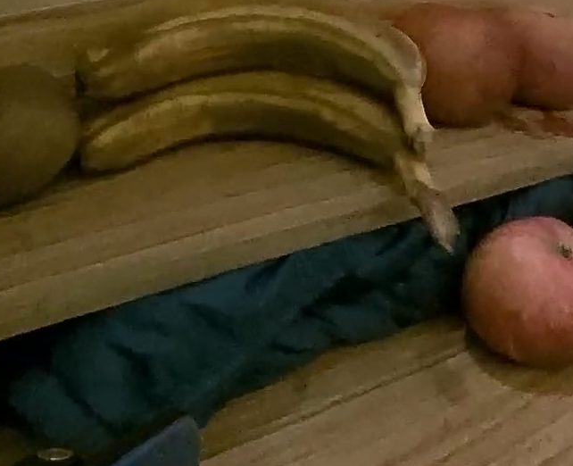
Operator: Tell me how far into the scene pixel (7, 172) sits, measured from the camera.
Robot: 23.2 centimeters or so.
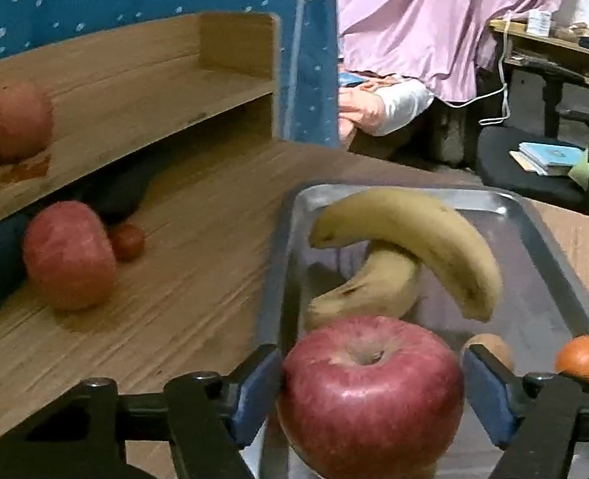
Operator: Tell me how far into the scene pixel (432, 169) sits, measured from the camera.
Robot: 216.4 centimeters or so.
